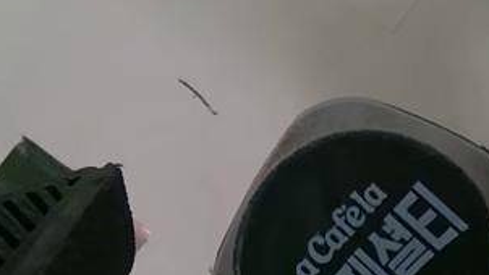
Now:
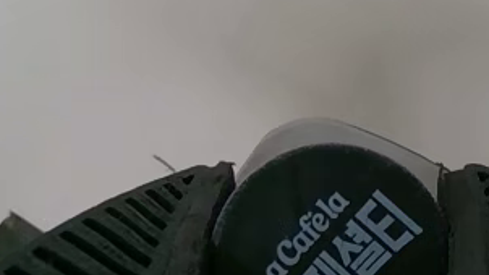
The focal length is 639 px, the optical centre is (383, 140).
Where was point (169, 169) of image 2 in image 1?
[196, 95]
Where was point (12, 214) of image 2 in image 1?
[25, 139]
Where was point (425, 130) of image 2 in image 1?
out of view
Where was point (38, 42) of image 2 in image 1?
out of view
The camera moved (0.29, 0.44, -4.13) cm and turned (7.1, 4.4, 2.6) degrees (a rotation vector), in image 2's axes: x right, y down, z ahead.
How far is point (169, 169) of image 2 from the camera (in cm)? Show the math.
Match in image 1: (196, 95)
Lens distortion: small
With the camera's turn undone = (196, 95) rotated by (-7.1, -4.4, -2.6) degrees = (141, 184)
Parallax in x = 141 - 169 = -28 px
Pixels from centre = 141 - 383 = -242 px
Depth = (focal length · move right - pixels from centre · move ahead) / parallax = (639 · 0.29 - (-242) · (-4.13)) / (-28) = (185.31 - 999.46) / (-28) = -814.15 / (-28) = 29.1 cm
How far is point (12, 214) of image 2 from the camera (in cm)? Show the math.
Match in image 1: (25, 139)
Lens distortion: too large to triangulate
Estimated depth ≈ 28.9 cm
